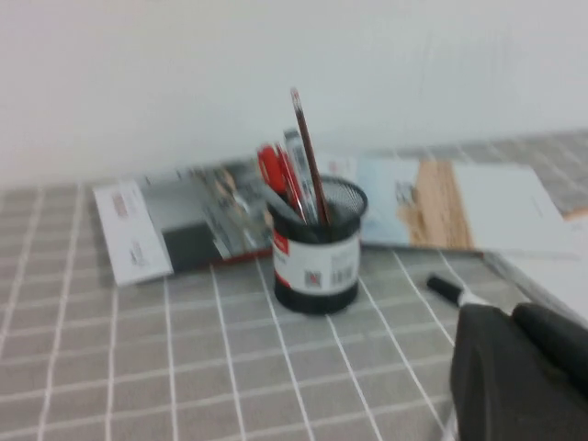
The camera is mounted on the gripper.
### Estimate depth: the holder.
48.7 cm

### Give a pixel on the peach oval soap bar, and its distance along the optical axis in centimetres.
No peach oval soap bar in view

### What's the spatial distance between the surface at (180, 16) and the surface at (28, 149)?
26.0 cm

